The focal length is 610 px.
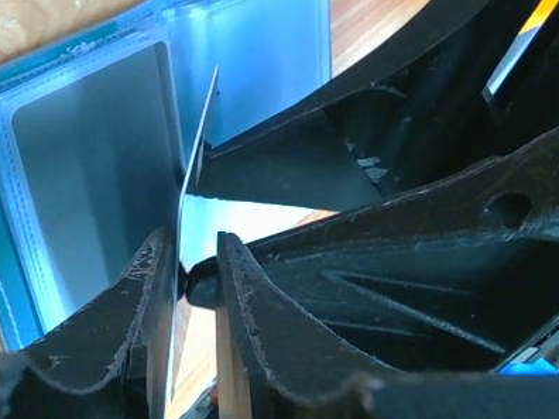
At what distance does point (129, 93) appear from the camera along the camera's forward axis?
15.8 cm

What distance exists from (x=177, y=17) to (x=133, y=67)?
0.024 metres

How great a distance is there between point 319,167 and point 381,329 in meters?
0.051

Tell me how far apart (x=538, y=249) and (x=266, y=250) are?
6.3 cm

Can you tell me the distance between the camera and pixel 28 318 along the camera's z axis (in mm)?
153

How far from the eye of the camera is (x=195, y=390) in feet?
0.828

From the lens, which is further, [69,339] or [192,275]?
[192,275]

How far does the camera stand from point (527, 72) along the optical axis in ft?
0.557

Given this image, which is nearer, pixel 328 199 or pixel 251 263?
pixel 251 263

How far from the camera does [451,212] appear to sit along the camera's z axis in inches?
5.43

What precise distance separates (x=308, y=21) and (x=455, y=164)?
7.5 centimetres

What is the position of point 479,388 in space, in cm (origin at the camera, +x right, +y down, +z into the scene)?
(1.1, 1.0, 3.6)

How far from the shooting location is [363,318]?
6.63 inches

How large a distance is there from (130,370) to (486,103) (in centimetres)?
14.1

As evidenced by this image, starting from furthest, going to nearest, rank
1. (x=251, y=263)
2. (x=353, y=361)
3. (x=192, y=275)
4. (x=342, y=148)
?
(x=342, y=148)
(x=192, y=275)
(x=251, y=263)
(x=353, y=361)

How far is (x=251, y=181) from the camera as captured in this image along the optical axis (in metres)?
0.190

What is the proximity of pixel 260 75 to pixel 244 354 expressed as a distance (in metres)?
0.146

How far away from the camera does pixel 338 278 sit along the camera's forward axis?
0.154 metres

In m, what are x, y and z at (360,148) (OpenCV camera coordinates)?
(0.023, -0.018, 0.187)

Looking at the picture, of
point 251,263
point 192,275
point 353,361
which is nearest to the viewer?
point 353,361

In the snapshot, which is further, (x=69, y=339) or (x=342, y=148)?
(x=342, y=148)

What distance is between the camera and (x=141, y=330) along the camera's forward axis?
0.282 ft

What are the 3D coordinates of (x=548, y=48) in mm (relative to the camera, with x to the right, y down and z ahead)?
(68, -41, 163)
